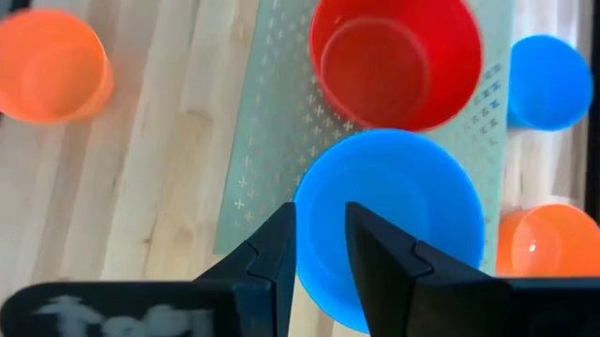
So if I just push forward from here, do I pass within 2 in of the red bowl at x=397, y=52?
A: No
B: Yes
A
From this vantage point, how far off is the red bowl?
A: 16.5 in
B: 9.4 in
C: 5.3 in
B
